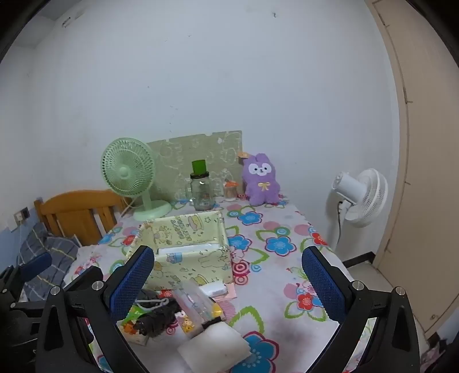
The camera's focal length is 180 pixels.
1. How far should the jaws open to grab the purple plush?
roughly 11.8 cm
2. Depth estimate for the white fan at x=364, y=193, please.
roughly 60.7 cm
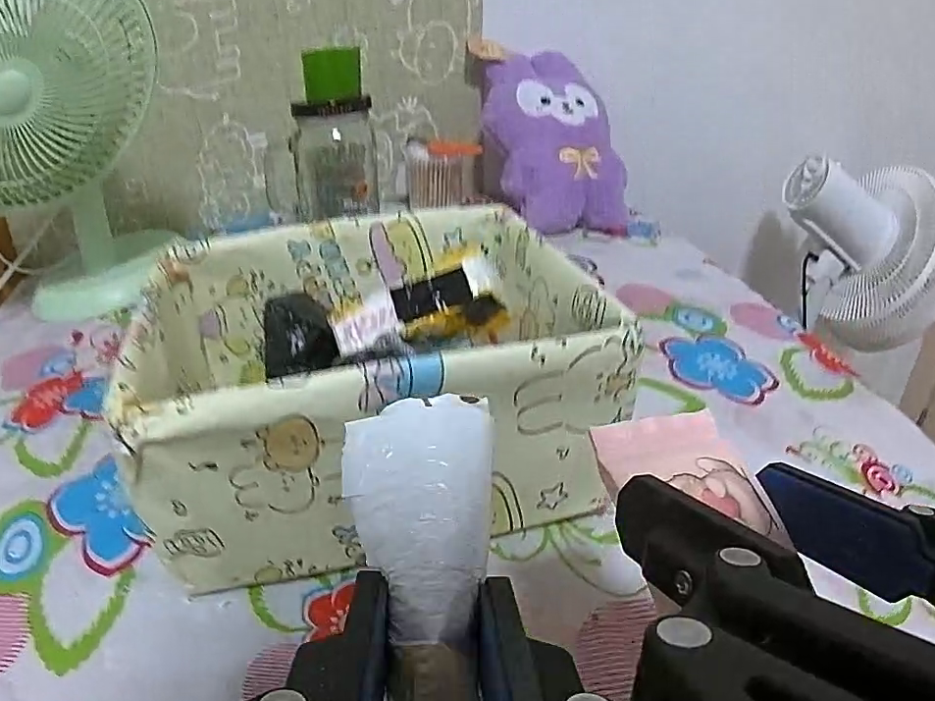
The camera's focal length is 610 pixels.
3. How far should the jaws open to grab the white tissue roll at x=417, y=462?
roughly 2.7 cm
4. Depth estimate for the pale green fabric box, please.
roughly 19.0 cm
